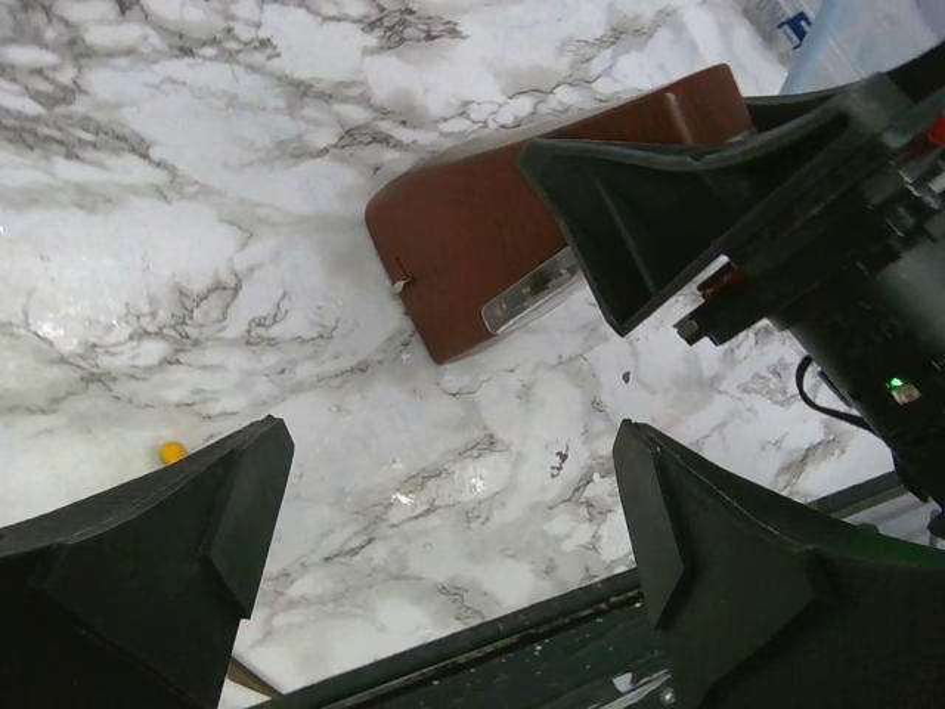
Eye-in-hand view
fingers to the brown metronome at (461, 229) forward along the approach axis:
149 mm
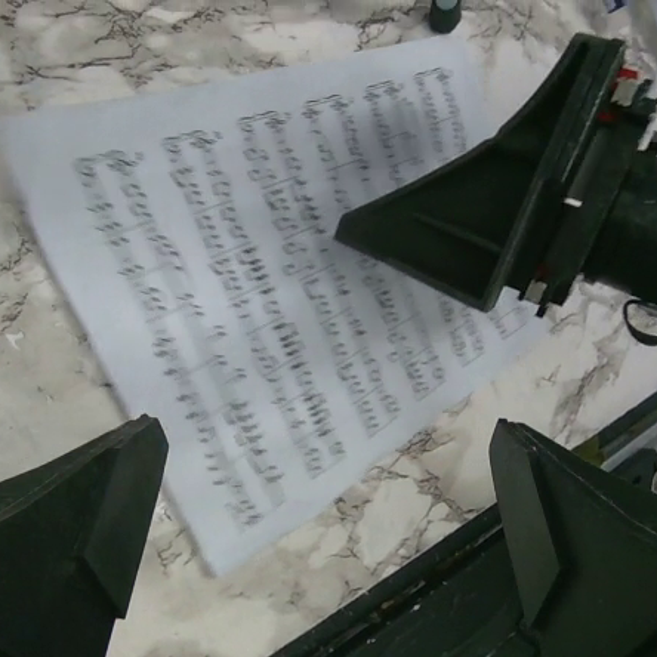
fingers to the music sheet at (286, 358) forward along the approach axis:
106 mm
